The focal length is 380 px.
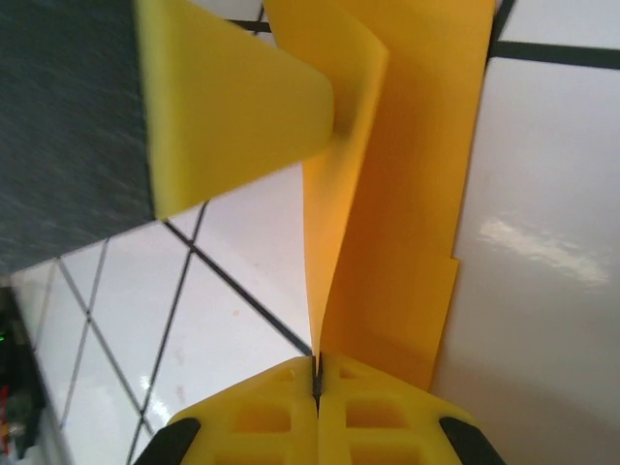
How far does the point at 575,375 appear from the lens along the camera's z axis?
7.8 cm

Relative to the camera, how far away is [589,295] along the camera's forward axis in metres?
0.08

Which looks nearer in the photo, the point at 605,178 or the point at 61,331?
the point at 605,178

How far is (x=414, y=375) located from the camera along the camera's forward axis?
0.10 metres

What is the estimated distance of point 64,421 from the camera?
0.949ft

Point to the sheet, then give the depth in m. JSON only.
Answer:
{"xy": [407, 194], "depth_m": 0.104}

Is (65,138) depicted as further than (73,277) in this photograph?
No

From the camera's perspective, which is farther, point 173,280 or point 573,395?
point 173,280

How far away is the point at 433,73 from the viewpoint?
101 millimetres

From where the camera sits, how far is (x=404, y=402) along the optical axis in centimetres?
6.8

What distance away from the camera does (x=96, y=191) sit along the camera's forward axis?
2.38 inches

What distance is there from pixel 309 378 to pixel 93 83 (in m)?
0.06

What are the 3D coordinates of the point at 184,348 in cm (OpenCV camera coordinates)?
(-5.9, 5.3, 18.0)

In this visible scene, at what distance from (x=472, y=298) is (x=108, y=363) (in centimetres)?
23.0

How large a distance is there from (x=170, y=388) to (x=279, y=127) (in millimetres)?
160

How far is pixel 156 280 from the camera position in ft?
0.67

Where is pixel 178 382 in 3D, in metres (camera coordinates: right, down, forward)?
(-0.062, 0.069, 0.181)

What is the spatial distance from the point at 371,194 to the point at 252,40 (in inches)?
2.27
